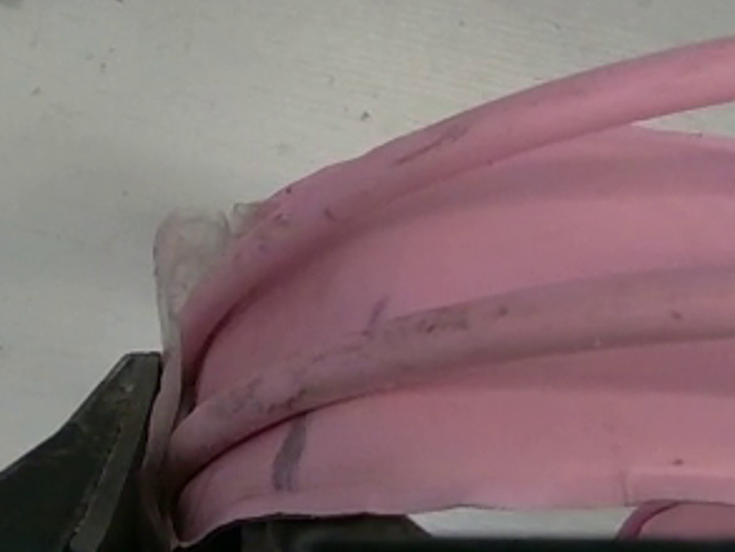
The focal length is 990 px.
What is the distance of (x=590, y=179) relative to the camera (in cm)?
9.0

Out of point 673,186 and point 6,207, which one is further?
point 6,207

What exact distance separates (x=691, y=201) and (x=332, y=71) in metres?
0.27

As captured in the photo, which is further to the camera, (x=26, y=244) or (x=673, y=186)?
(x=26, y=244)

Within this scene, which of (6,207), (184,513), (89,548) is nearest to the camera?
(89,548)

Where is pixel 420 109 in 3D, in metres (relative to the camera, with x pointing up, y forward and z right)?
(0.058, 0.350, 0.018)

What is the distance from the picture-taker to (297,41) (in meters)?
0.34

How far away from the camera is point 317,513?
8.8 centimetres

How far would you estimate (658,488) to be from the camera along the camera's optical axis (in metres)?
0.08

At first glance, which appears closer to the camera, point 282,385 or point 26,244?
point 282,385

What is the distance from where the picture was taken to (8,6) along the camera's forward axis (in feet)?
1.08

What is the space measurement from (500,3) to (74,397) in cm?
20.6

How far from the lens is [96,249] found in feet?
1.13

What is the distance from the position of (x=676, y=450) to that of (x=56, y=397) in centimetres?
30.2

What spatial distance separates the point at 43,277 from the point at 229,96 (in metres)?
0.09

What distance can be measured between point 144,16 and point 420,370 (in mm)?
280

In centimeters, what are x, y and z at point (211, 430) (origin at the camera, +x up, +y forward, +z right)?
(-1.5, 9.8, -1.6)

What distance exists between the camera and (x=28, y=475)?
94mm

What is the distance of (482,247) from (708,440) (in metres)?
0.02

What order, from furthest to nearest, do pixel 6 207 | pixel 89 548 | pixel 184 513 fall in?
pixel 6 207 → pixel 184 513 → pixel 89 548

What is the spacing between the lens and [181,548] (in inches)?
3.98

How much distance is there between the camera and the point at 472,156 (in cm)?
9.3

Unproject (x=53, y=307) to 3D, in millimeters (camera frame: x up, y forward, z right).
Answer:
(-11, 344, -113)
